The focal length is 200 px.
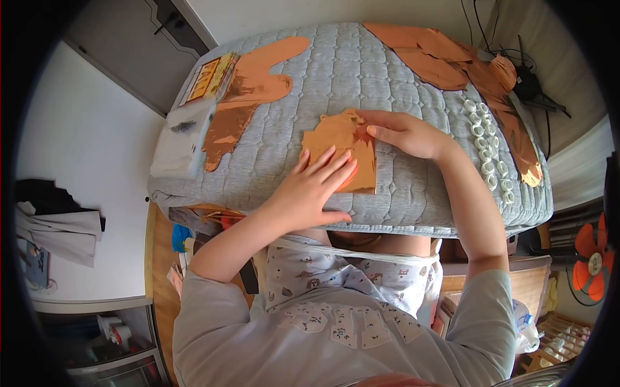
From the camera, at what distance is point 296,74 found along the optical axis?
409 mm

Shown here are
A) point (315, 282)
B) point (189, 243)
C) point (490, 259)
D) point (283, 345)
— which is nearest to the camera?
point (283, 345)

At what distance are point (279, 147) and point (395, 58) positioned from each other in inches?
14.54

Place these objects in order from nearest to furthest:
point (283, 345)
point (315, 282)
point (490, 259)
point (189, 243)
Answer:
point (283, 345) → point (490, 259) → point (315, 282) → point (189, 243)

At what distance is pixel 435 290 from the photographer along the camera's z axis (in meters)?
0.519

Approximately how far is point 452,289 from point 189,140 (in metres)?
0.961

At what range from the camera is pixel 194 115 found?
1.406 feet

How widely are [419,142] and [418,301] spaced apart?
449 mm

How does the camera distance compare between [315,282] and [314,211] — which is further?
[315,282]

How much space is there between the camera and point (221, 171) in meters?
0.386

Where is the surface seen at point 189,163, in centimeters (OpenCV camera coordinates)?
(-30.5, -9.0, 39.3)

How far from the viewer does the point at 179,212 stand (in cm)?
58.3

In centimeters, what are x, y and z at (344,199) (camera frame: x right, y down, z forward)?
(4.5, -0.2, 33.6)

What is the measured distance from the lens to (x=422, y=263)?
0.473 meters

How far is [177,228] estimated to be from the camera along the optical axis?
1.045 m

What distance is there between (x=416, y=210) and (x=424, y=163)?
88 millimetres

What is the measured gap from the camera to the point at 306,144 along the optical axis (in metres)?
0.359

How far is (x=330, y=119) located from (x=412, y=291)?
471 millimetres

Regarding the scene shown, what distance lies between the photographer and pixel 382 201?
1.063 ft

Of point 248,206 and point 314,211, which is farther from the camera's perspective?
point 248,206

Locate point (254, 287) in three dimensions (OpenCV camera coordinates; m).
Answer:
(-0.242, 0.329, 0.679)

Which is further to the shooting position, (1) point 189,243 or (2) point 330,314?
(1) point 189,243

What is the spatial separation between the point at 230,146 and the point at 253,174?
98mm
